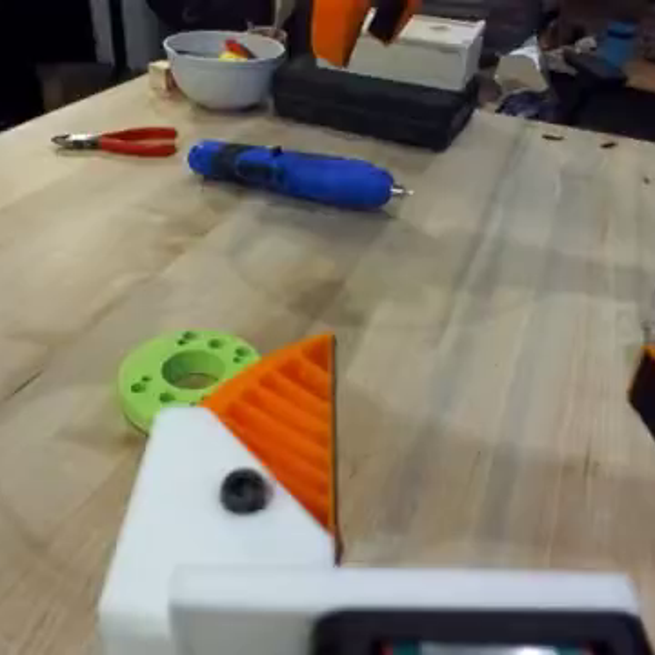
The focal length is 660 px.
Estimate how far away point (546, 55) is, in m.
1.621
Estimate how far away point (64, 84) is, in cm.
217.8
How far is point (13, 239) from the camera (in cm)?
55.5
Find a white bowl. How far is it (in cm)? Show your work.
Location: (222, 68)
Endpoints: (170, 70), (275, 70)
Span in the image = 275 − 170 = 105 px
True span ≈ 12.9 cm
Distance = focal length × true span / span in the image = 660 × 12.9 / 105 = 81.1 cm
